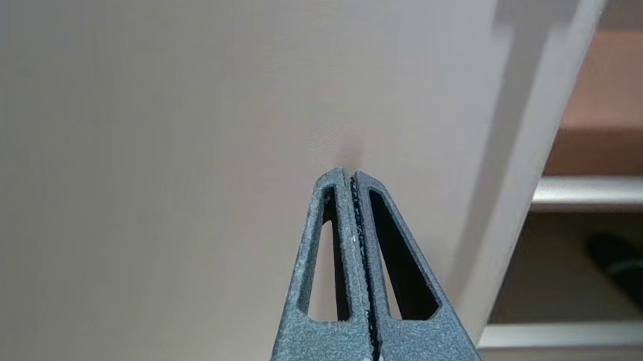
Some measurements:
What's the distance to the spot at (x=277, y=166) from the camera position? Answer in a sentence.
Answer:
The distance from the camera to the spot at (x=277, y=166) is 18.9 in.
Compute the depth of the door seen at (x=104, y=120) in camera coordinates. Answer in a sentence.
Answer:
Looking through the camera, the door seen at (x=104, y=120) is about 17.1 in away.
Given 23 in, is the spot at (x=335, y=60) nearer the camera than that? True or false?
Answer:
True
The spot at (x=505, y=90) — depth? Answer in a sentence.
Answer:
The range from the camera to the spot at (x=505, y=90) is 18.0 in.
